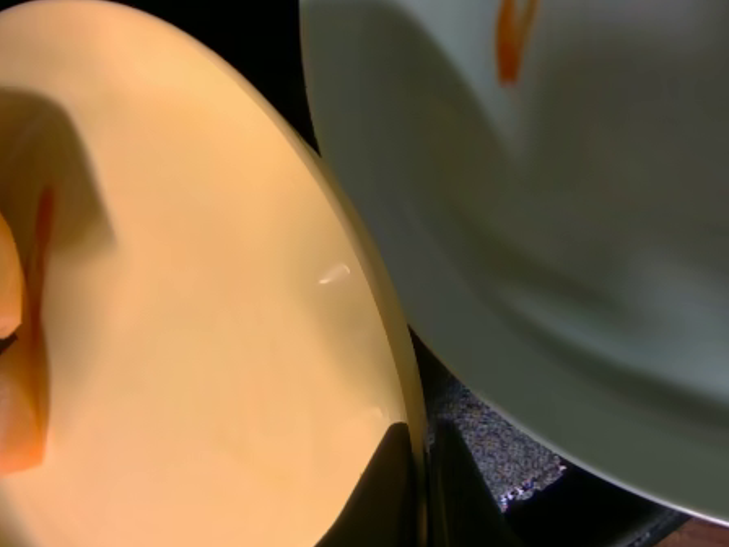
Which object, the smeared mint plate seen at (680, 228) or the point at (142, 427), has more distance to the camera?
point at (142, 427)
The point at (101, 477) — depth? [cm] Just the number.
15.8
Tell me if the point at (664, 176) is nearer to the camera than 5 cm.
No
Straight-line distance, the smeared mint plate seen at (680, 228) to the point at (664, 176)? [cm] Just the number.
1.2
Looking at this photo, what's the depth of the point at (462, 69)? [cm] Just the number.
11.2
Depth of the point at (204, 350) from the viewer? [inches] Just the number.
5.1
